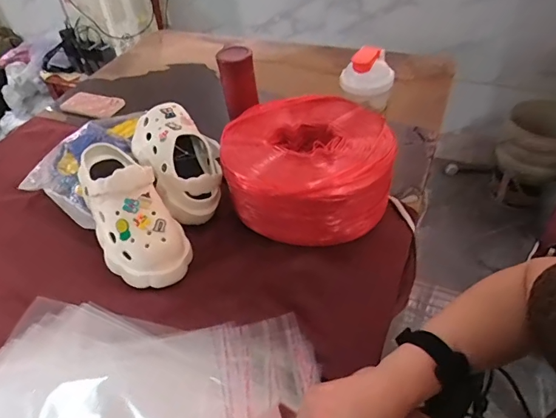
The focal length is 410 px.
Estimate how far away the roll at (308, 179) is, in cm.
72.1
